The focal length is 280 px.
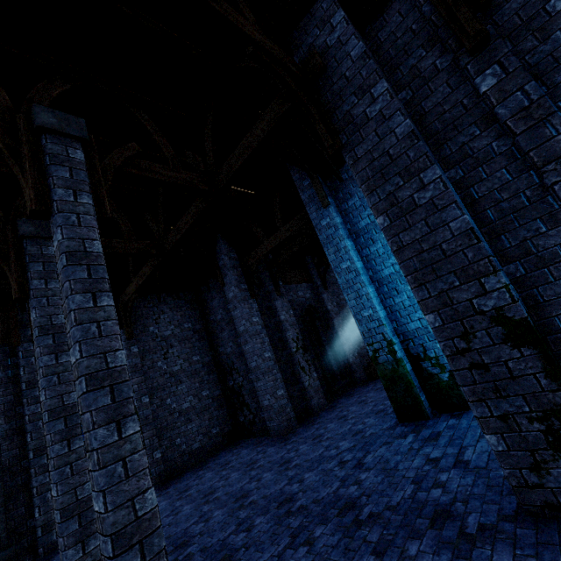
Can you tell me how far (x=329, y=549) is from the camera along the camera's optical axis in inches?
150

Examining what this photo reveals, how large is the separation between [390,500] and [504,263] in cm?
389

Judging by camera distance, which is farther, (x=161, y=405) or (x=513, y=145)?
(x=161, y=405)

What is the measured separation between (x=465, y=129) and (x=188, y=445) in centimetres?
1257

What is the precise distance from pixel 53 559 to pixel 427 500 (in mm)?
9072

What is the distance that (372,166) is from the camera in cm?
420

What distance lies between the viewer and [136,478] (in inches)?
123

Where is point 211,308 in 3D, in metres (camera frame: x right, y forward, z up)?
(-3.26, 13.30, -1.35)

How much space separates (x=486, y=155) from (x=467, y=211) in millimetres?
727

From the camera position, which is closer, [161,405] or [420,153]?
[420,153]

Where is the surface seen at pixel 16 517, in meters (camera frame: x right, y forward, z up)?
(-7.08, 7.51, -6.35)

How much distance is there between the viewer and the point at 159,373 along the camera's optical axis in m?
11.3

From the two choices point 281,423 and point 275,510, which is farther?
point 281,423

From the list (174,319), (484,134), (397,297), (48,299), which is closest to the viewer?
(484,134)

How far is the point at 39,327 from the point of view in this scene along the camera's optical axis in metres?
5.59

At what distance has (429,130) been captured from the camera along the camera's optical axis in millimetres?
4109

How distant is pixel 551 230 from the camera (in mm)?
3295

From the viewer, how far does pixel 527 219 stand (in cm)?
344

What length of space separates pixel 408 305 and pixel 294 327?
20.9ft

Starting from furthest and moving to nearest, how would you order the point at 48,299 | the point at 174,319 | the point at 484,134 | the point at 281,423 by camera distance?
the point at 174,319, the point at 281,423, the point at 48,299, the point at 484,134

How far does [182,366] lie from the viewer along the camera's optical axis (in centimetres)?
1202

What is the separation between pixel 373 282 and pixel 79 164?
7.00 metres

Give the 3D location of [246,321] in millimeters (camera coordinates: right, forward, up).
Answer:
(-1347, 11195, -1627)
